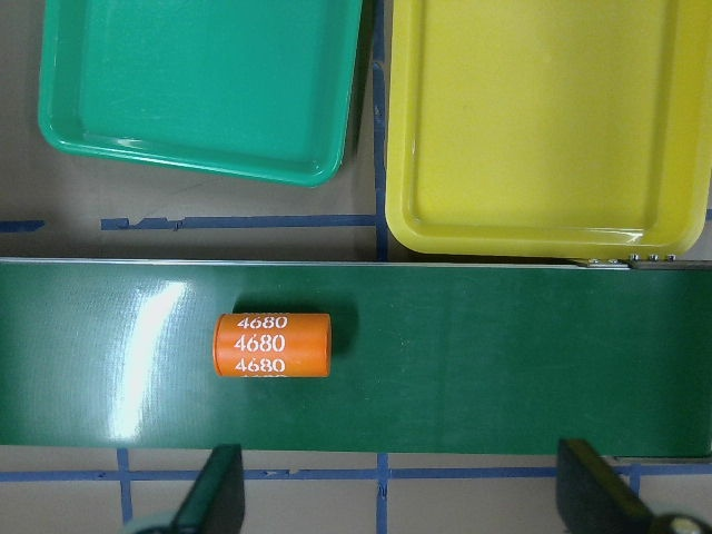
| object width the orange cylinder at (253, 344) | 4 centimeters. |
